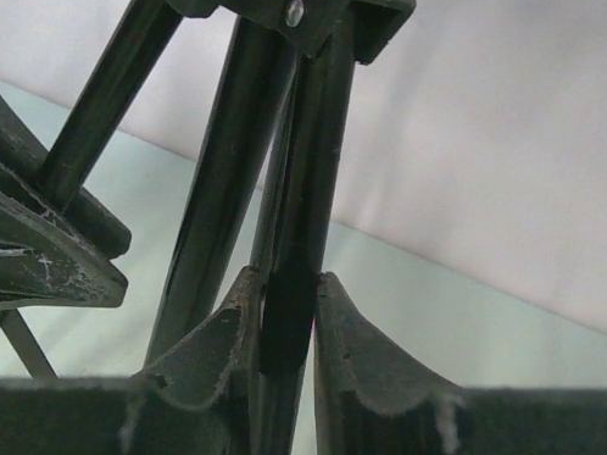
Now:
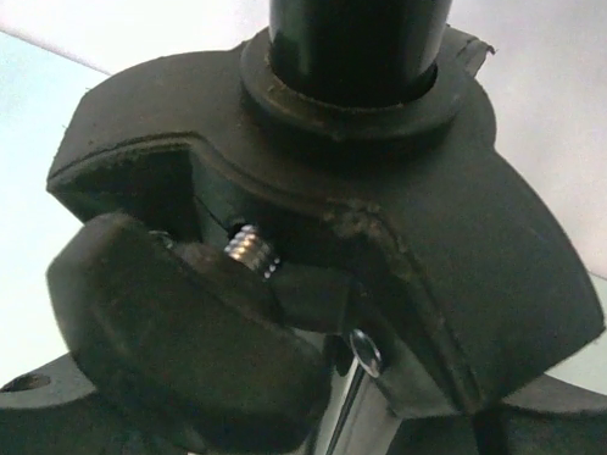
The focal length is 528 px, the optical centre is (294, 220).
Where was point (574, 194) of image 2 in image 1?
[445, 202]
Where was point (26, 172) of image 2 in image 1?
out of view
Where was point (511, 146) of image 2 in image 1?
[392, 159]
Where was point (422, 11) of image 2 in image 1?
out of view
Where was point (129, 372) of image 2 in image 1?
on the gripper
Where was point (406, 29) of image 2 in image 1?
out of view
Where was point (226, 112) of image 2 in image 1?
out of view
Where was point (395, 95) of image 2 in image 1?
out of view
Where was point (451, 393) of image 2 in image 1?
on the gripper
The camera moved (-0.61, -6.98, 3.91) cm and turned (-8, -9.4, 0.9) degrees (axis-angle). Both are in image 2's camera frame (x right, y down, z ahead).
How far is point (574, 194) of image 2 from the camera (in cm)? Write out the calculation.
In image 1: (445, 202)
Lens distortion: small
With the camera's turn undone = (445, 202) rotated by (8, 9.4, -0.9) degrees = (547, 120)
Disparity in y = 120 − 194 = -74 px
Pixels from centre = 120 − 220 = -100 px
Depth = (focal length × move down − pixels from centre × move ahead) ÷ disparity = (528 × (-6.98) − (-100) × 3.91) ÷ (-74) = (-3685.44 − (-391)) ÷ (-74) = -3294.44 ÷ (-74) = 44.5 cm
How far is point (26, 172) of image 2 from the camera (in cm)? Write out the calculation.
In image 1: out of view, so can't triangulate
Depth by eye ≈ 49.4 cm
